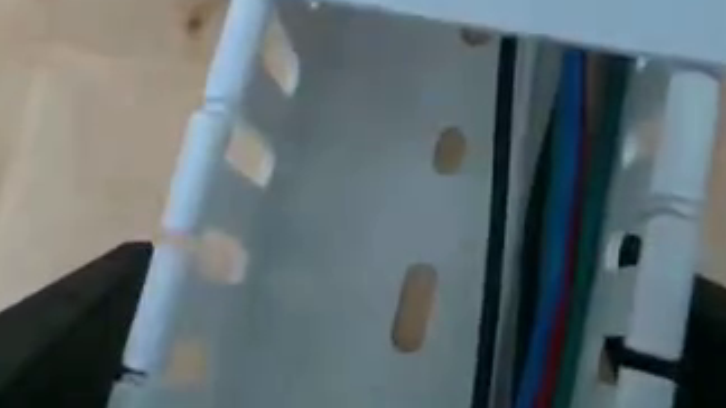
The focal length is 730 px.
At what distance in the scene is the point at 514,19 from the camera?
0.086 metres

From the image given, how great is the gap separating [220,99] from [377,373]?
0.173 feet

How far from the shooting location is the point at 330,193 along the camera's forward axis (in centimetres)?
12.0

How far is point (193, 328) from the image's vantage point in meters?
0.096

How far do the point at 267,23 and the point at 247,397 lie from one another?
0.059m

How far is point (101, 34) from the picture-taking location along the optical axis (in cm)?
13.9

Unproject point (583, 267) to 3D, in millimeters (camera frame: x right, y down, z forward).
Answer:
(32, 9, 108)

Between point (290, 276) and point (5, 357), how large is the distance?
55 mm

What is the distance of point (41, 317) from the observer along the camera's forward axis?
7.8 centimetres

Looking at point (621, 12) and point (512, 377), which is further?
point (512, 377)

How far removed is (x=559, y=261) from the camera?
0.110 m

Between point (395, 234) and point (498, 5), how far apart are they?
1.81 inches

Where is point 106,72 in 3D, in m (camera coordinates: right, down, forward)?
(-0.050, -0.026, 0.137)

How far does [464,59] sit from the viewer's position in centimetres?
12.5

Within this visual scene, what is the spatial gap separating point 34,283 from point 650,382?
10.4 cm

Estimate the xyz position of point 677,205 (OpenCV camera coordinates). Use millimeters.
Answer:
(35, 0, 83)

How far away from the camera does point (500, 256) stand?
0.121 meters

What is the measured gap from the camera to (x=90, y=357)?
0.264 feet

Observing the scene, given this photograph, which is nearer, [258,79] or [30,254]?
[258,79]

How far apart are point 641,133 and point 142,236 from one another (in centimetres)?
8.5
